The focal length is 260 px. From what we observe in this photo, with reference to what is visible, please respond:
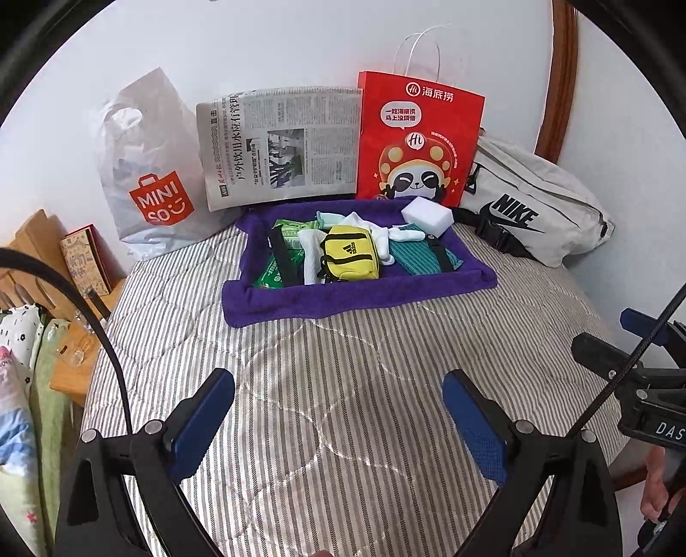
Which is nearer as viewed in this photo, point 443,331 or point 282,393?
point 282,393

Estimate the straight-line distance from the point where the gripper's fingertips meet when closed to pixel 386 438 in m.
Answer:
0.147

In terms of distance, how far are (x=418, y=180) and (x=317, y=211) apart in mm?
200

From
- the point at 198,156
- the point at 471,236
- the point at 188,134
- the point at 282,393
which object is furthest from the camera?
the point at 471,236

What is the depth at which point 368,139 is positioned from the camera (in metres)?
0.389

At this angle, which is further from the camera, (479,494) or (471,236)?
(471,236)

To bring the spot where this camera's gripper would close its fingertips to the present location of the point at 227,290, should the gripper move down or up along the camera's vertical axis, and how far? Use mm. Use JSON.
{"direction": "up", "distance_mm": 43}

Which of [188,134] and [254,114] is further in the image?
[254,114]

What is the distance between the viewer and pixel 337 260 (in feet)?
1.091

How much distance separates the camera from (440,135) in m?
0.384

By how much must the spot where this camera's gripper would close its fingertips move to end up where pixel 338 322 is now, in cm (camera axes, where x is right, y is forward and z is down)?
(-0.1, 18.8, -0.5)

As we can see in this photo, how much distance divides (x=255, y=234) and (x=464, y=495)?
43.2 cm

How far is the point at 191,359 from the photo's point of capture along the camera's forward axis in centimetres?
27.4

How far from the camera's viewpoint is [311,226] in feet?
1.311

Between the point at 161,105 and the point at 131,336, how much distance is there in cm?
32.4

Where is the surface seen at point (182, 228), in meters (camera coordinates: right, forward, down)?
(-0.261, 0.373, -0.116)

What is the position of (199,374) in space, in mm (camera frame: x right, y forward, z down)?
(-160, 262, 88)

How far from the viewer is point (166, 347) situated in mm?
281

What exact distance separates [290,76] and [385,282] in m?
0.403

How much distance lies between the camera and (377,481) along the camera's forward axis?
19.7 centimetres

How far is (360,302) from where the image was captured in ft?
1.066

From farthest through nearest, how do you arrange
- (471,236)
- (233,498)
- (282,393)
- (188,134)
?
1. (471,236)
2. (188,134)
3. (282,393)
4. (233,498)

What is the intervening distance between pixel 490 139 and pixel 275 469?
0.615 m

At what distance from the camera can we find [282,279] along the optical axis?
1.100 feet

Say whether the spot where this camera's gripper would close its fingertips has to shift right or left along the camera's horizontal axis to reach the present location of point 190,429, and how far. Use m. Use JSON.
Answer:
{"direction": "left", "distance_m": 0.049}

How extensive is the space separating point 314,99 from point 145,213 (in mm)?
322

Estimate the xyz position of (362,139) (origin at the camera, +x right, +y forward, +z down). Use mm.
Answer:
(41, 389, -269)
